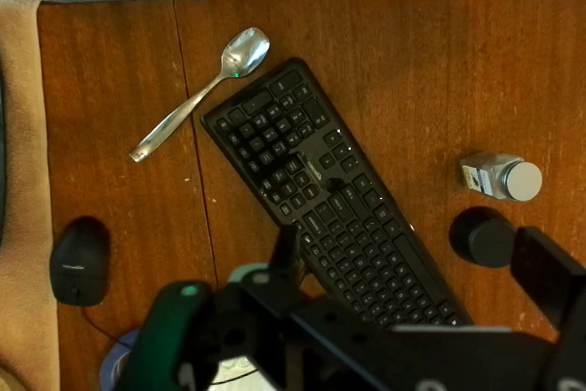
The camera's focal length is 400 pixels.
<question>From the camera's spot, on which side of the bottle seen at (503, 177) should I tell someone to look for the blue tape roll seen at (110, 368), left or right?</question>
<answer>Left</answer>
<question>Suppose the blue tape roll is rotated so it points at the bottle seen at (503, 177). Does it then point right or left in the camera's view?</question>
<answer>Right</answer>
